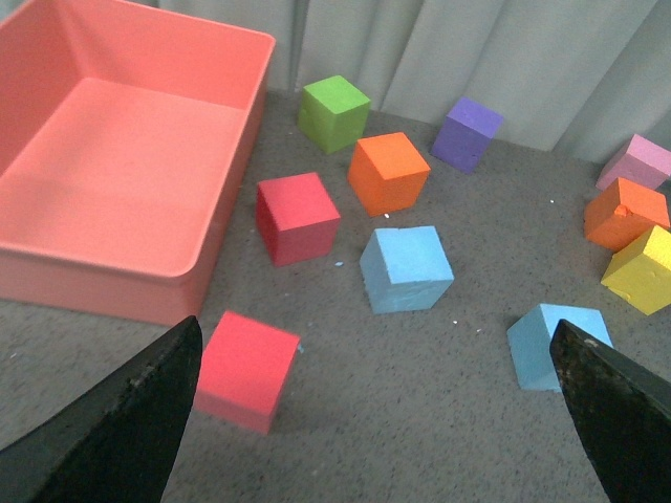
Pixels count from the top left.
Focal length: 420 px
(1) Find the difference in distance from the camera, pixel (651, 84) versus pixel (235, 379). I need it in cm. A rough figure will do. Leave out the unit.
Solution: 25
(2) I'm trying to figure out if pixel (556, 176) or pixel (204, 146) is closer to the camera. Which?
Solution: pixel (204, 146)
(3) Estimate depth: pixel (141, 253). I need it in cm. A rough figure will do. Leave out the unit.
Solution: 39
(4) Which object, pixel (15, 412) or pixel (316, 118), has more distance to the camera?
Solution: pixel (316, 118)
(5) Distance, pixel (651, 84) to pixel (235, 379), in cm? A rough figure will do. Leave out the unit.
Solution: 62
